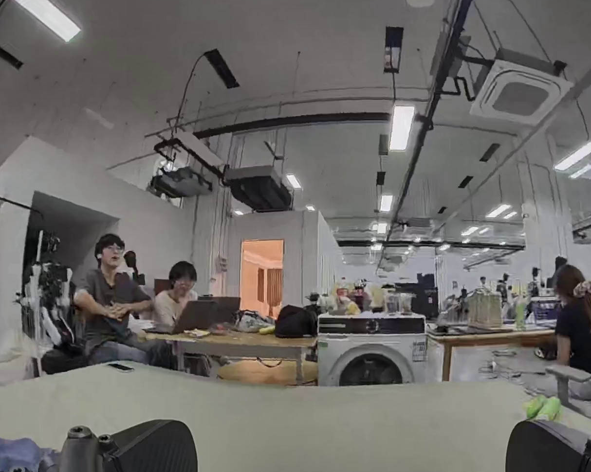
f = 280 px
Q1. If I drew a straight line from point 544,99 to point 332,168, how long would it be?
A) 145 centimetres
B) 310 centimetres
C) 68 centimetres
D) 663 centimetres
A1. D) 663 centimetres

Q2. What depth does the camera see point 332,168 at?
A) 852 centimetres
B) 388 centimetres
A2. A) 852 centimetres

Q3. Is the camera closer to point 465,135 than to point 544,99?
A) Yes
B) No
A3. B) No

Q4. What's the camera depth reading for point 449,205?
A) 1712 centimetres
B) 827 centimetres
A4. B) 827 centimetres

Q5. What's the depth of point 480,85 in this frame?
A) 127 centimetres
B) 473 centimetres
C) 914 centimetres
D) 245 centimetres
A5. D) 245 centimetres

